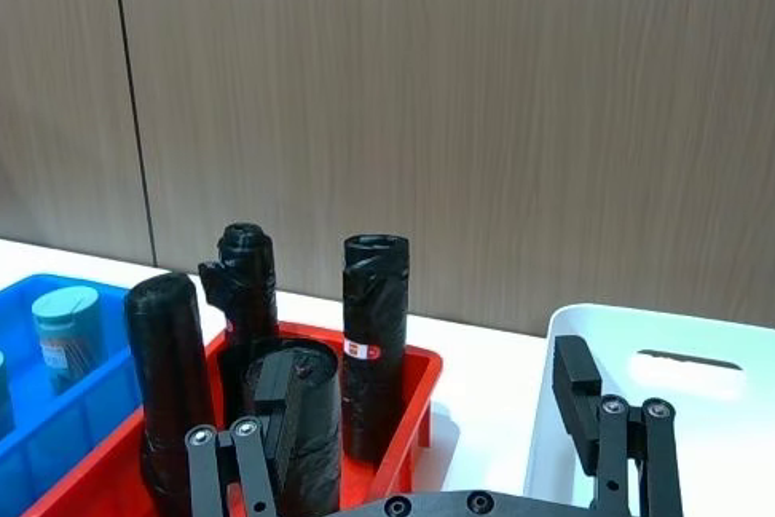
### Report the depth value at the black roll seen at (373, 257).
about 41.8cm

### Tell me the width of the black roll seen at (373, 257) in the real world.
about 4.0cm

### camera to the red tray distance pls
about 36.2cm

### Figure out the length of the black roll seen at (373, 257).
about 16.2cm

